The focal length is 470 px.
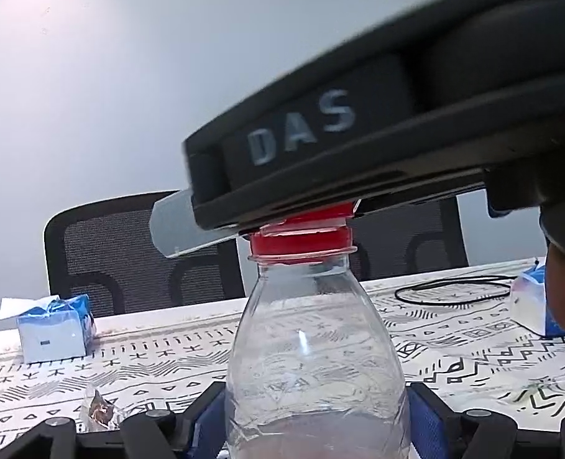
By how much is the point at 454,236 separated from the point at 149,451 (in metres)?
1.30

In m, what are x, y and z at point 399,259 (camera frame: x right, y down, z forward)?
(0.334, 0.083, 1.288)

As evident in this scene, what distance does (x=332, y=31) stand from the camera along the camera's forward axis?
6.102 ft

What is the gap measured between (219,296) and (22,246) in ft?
3.28

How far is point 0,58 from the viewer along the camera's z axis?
1.56m

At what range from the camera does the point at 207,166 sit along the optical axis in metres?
0.09

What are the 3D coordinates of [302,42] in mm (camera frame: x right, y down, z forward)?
(71, -790, 1838)

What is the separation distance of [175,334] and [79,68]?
1401 mm

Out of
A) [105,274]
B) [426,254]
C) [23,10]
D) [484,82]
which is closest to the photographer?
[484,82]

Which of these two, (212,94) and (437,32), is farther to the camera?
(212,94)

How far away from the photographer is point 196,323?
0.79 metres

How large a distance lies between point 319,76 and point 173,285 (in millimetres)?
1046

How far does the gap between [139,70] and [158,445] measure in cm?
184.5

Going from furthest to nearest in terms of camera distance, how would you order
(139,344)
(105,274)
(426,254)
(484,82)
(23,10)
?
(23,10) → (426,254) → (105,274) → (139,344) → (484,82)

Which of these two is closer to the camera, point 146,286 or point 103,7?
point 146,286

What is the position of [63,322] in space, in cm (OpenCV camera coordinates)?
(-32.6, 12.7, 61.8)

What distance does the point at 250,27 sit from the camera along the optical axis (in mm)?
1802

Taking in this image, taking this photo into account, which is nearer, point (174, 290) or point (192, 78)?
point (174, 290)

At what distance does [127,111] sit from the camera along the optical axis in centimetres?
169.8

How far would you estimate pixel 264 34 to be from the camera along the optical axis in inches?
71.36

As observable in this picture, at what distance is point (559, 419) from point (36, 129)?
185.2 cm

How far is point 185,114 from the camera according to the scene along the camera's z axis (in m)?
1.75

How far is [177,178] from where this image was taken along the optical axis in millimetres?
1744
